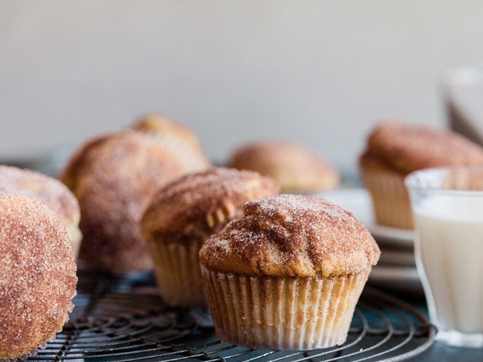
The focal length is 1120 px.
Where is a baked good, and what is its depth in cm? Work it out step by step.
Location: (287, 273)
Opposite edges: (210, 308), (370, 235)
Apparent span = √((370 − 210)² + (308 − 235)²) = 176 px
Actual span ≈ 7.6 cm
Distance from the camera = focal length × actual span / apparent span = 1120 × 7.6 / 176 = 48.4 cm
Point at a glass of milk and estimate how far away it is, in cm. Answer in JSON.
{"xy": [482, 248], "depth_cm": 53.3}
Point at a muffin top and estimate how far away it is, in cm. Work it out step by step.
Location: (292, 240)
Opposite edges: (203, 245), (373, 239)
Apparent span = √((373 − 203)² + (245 − 239)²) = 170 px
Actual span ≈ 7.2 cm
Distance from the camera = focal length × actual span / apparent span = 1120 × 7.2 / 170 = 47.4 cm
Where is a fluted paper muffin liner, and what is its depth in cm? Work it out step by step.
Location: (282, 309)
Opposite edges: (210, 308), (352, 310)
Apparent span = √((352 − 210)² + (310 − 308)²) = 142 px
Actual span ≈ 6.2 cm
Distance from the camera = focal length × actual span / apparent span = 1120 × 6.2 / 142 = 48.9 cm
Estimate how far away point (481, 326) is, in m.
0.542
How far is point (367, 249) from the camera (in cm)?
48.5
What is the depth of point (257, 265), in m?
0.468
